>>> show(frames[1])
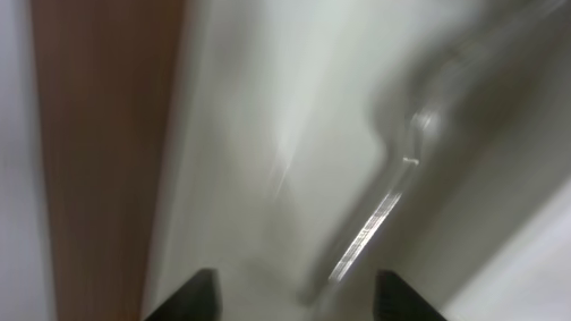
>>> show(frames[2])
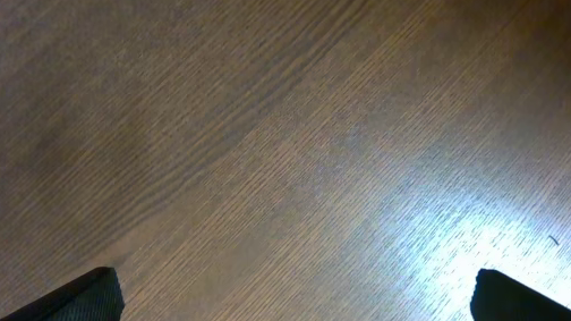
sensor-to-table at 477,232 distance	26.4 cm.
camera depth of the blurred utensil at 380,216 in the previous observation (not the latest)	17.5 cm.
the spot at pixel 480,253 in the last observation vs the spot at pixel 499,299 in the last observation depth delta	18.2 cm.
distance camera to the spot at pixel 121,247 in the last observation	24.1 cm.
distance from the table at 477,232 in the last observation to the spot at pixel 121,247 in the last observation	24.7 cm.
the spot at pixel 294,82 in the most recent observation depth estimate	25.4 cm.
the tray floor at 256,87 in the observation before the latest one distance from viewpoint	17.9 cm.
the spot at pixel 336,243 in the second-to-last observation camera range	19.5 cm.
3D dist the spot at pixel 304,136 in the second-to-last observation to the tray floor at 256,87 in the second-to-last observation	3.4 cm.
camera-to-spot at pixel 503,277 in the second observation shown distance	8.3 cm.
